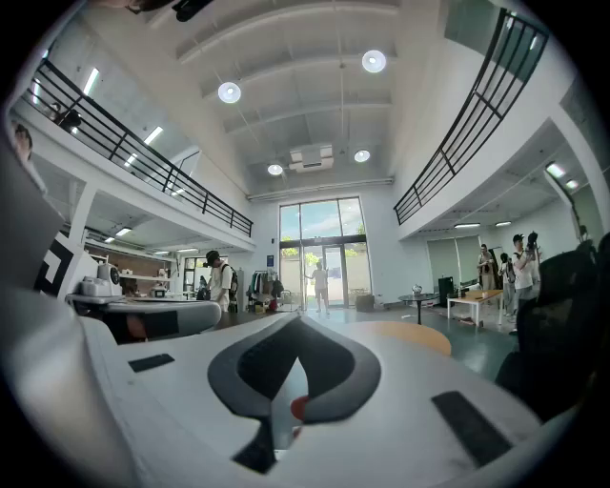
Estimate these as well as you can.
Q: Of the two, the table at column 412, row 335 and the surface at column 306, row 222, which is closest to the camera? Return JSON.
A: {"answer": "table at column 412, row 335"}
